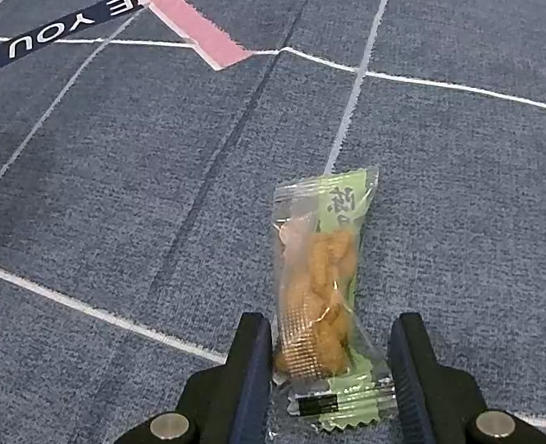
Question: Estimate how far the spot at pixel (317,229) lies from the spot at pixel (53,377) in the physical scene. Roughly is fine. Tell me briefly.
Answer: That's roughly 8 cm.

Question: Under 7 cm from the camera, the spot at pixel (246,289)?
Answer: No.

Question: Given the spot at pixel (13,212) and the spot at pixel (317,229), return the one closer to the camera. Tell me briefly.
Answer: The nearer one is the spot at pixel (317,229).

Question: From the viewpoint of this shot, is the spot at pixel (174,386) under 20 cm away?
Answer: Yes.

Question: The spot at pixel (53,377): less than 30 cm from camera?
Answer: Yes.

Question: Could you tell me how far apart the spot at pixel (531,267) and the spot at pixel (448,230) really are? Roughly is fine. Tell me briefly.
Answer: Estimated: 3 cm.

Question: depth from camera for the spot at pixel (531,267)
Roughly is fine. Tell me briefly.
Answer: Looks like 13 cm.

